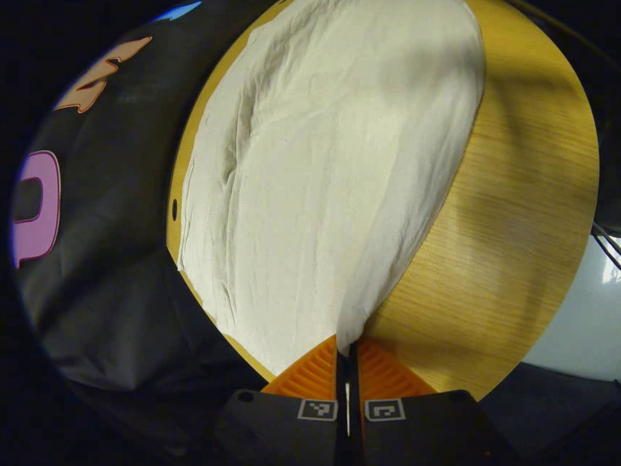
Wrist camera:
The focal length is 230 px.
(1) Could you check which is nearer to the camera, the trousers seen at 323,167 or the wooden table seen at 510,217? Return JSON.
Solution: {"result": "wooden table"}
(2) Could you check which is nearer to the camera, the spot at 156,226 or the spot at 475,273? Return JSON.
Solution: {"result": "spot at 475,273"}
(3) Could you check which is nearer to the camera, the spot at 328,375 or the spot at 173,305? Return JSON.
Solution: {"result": "spot at 328,375"}
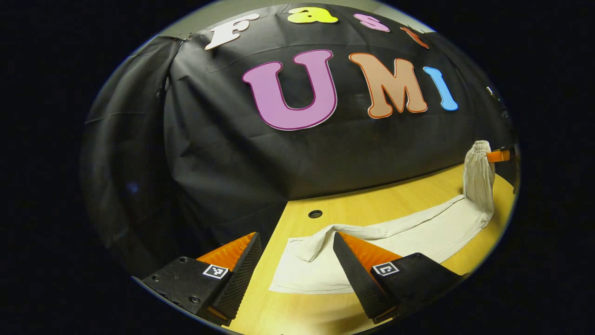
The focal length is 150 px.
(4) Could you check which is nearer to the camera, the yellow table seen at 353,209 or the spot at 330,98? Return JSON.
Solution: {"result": "spot at 330,98"}
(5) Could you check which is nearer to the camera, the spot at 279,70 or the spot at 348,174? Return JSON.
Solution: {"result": "spot at 279,70"}
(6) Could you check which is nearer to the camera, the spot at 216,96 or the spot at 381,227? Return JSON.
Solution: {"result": "spot at 381,227"}
